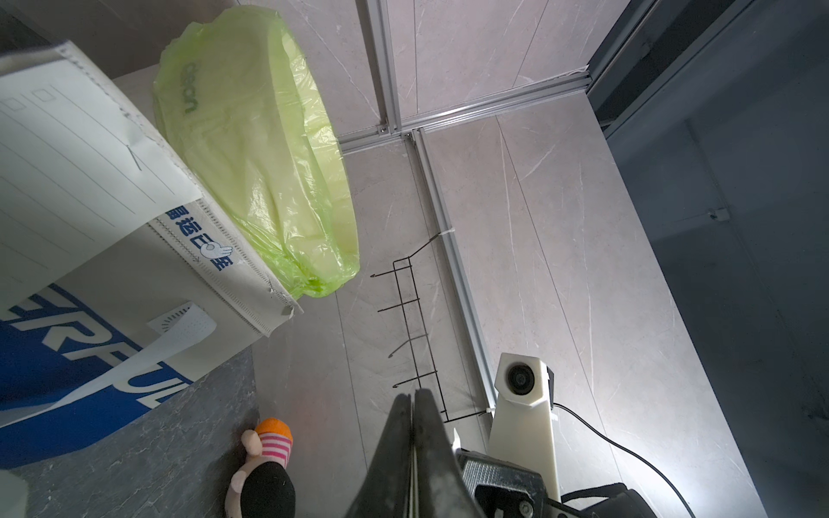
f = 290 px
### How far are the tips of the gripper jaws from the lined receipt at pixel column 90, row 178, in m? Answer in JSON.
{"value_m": 0.167}

